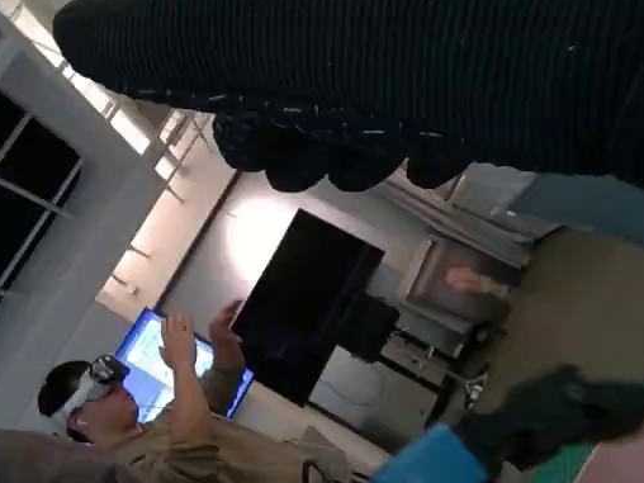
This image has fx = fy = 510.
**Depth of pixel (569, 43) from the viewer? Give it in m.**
Somewhere near 0.065m.

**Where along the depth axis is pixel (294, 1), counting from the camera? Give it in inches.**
Looks like 2.9in.

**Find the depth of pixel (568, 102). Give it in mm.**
That's 67mm.

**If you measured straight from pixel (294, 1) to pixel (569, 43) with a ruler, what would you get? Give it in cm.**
3.7cm or so.

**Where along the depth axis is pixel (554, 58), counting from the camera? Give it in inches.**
Approximately 2.6in.

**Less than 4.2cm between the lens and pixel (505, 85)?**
Nope.

